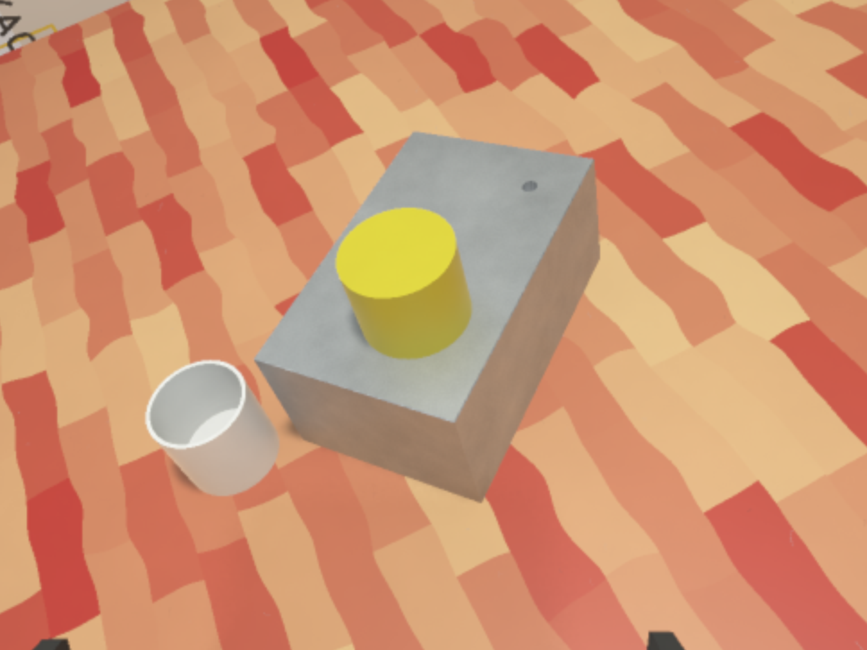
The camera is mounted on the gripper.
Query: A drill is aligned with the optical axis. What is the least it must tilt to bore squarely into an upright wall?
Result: 49 degrees
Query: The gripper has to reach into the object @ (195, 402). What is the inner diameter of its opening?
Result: 4.6 centimeters
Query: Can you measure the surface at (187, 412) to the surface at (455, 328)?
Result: 16.0 centimeters
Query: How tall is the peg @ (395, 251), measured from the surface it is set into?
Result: 4.0 centimeters
